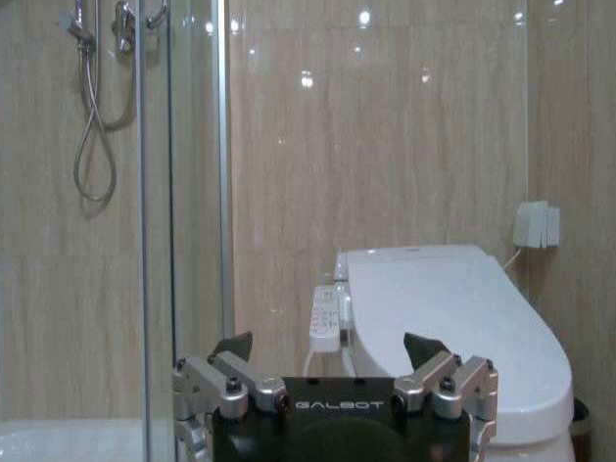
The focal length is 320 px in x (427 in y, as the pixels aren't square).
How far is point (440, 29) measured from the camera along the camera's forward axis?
1.125 meters

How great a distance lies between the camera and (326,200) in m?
1.138

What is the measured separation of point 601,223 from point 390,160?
59.7 centimetres

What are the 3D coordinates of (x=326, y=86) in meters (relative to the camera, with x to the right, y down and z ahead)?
(0.070, -0.387, 1.143)

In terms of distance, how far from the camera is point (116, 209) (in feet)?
3.787

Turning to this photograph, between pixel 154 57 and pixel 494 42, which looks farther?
pixel 494 42

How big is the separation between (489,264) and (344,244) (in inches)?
18.98

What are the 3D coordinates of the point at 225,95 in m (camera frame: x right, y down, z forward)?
(-0.287, -0.358, 1.131)

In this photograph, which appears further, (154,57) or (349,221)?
(349,221)

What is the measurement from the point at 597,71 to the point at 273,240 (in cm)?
99.8

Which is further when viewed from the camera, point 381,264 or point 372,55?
point 372,55

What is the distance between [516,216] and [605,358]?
0.383 metres

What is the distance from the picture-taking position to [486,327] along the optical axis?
1.889 feet

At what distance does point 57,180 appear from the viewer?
1.163 metres

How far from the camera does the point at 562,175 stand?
37.02 inches

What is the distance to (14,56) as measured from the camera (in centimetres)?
117.5

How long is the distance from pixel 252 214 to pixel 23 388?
0.951 m

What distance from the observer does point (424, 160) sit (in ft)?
3.697

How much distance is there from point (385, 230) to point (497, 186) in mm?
411

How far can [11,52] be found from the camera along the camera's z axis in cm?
117.6

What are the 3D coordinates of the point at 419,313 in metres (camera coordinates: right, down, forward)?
(0.226, 0.125, 0.631)
